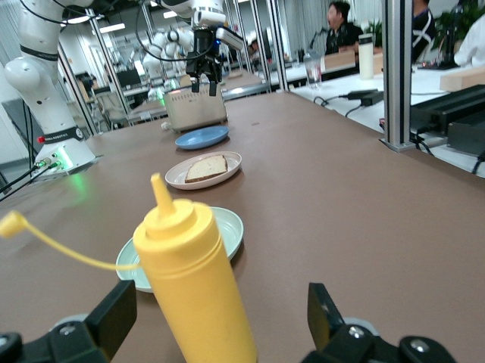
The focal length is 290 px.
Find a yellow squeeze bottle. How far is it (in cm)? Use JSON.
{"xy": [177, 241], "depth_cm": 19.3}
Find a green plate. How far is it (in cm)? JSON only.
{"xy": [229, 223], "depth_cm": 49.2}
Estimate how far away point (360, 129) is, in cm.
82.8
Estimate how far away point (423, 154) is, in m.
0.61
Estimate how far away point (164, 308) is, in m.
0.22
